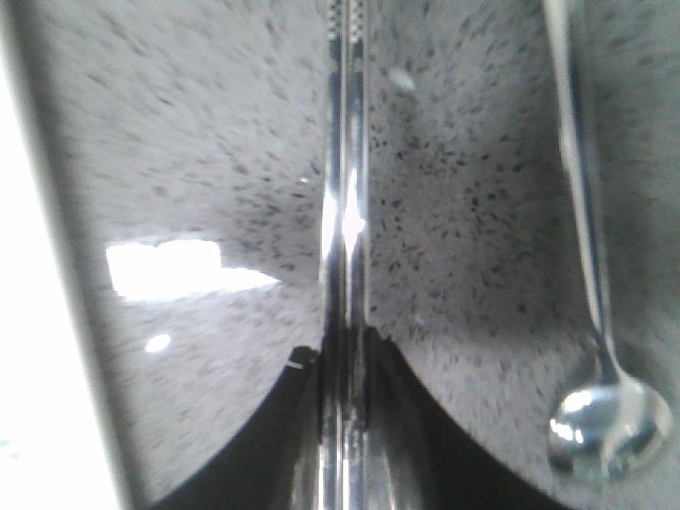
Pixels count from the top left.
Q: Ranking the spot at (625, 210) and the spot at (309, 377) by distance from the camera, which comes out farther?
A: spot at (625, 210)
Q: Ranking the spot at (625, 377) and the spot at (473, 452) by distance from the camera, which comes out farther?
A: spot at (625, 377)
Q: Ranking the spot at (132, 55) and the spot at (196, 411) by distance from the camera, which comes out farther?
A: spot at (196, 411)
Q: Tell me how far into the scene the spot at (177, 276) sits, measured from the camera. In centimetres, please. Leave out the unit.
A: 15.9
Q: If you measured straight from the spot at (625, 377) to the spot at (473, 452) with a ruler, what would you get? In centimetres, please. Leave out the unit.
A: 11.0
